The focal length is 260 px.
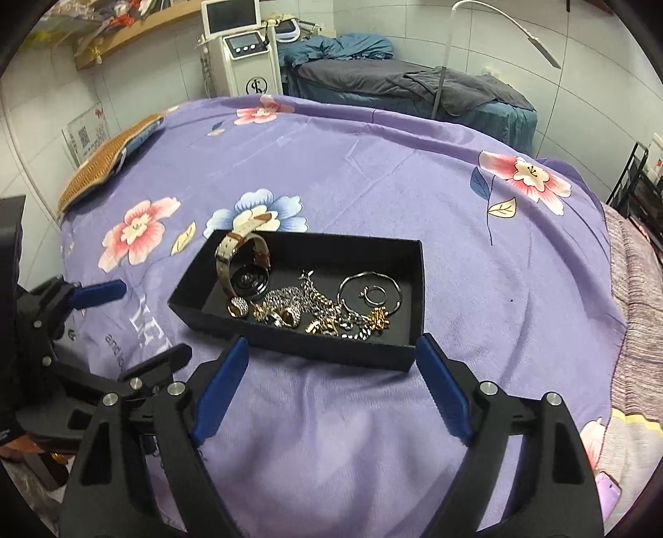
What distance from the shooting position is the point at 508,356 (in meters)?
0.15

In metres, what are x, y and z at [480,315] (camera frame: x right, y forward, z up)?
(0.123, 0.181, -0.039)

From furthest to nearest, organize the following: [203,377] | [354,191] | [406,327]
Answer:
[354,191] > [406,327] > [203,377]

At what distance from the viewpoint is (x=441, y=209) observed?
0.906 ft

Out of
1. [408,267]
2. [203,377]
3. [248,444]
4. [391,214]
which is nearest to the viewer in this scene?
[203,377]

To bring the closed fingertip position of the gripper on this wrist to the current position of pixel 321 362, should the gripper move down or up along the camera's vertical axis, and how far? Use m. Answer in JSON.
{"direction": "down", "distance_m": 0.033}

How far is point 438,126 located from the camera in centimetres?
38.9

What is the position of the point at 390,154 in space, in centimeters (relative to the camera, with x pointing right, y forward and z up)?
(9.6, 37.1, 18.1)

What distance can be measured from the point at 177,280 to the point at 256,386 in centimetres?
15.4

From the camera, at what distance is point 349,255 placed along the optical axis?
22.0 centimetres

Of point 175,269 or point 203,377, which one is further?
point 175,269

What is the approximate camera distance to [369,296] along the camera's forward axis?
0.21 m

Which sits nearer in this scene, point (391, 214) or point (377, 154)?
point (391, 214)

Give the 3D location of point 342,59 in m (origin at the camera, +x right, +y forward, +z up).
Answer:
(0.083, 1.286, 1.408)

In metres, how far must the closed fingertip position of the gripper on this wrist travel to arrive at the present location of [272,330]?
0.05

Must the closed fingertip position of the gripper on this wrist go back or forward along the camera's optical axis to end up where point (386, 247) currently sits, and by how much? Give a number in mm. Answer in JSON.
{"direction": "forward", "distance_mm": 76}

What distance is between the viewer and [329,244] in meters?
0.22

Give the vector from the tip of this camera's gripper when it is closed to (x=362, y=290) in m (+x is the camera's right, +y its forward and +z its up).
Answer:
(0.027, 0.089, 0.018)

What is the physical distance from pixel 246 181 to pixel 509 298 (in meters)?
0.38

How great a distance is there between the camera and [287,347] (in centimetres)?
17.4

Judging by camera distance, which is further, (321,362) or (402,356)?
(321,362)

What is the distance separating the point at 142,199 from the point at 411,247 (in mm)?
452

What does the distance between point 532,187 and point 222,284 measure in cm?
42.1

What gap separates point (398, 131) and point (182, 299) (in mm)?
410

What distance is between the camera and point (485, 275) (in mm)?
206

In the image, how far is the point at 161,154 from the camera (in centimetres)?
47.5

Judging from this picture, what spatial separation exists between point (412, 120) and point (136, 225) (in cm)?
51.2
